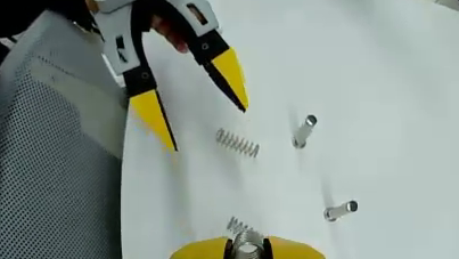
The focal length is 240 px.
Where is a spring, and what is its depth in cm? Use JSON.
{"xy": [226, 138], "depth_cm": 29.2}
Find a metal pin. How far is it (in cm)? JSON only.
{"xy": [304, 131], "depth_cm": 25.6}
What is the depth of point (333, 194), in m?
0.26
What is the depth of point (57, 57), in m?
0.22
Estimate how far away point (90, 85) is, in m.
0.28
